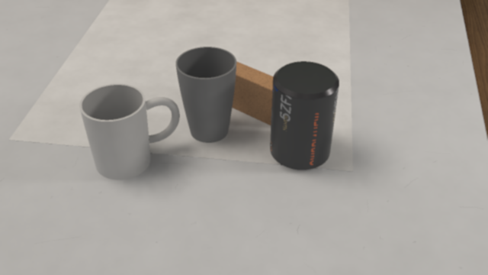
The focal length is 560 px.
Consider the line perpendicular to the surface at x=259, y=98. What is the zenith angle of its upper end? 90 degrees
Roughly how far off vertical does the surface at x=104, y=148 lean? 2 degrees
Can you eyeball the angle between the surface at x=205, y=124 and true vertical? 8 degrees
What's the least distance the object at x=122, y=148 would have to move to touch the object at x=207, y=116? 11 mm
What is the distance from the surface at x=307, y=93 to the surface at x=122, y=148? 213 mm
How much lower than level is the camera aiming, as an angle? 39 degrees
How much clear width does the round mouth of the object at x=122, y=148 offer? 67 mm
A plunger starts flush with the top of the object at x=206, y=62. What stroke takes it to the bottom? 98 mm
